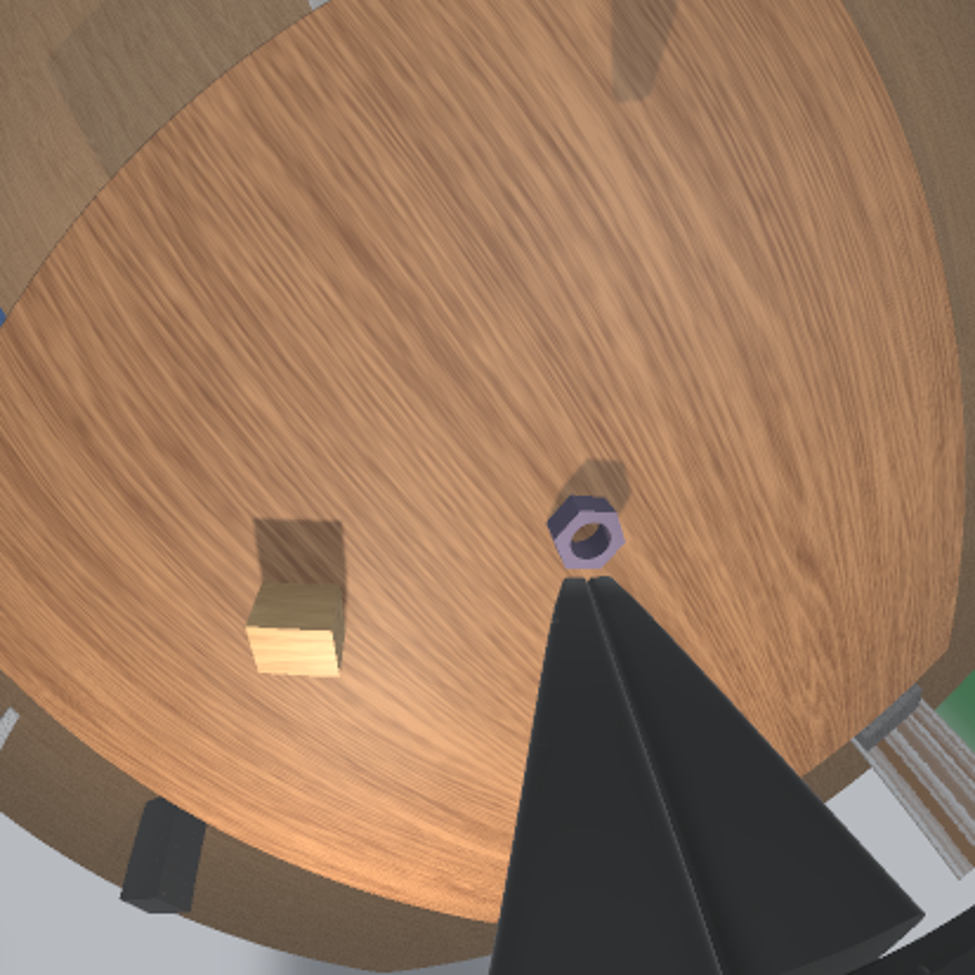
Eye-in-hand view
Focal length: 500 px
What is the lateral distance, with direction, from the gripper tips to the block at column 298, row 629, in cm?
left 11.7 centimetres
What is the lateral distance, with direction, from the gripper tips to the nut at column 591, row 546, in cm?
right 1.9 centimetres
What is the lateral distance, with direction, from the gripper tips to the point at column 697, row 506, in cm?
right 8.0 centimetres
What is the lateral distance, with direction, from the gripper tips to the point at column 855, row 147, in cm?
right 17.4 centimetres
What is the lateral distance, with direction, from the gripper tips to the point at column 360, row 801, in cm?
left 14.2 centimetres
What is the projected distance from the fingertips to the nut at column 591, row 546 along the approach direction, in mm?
about 116 millimetres
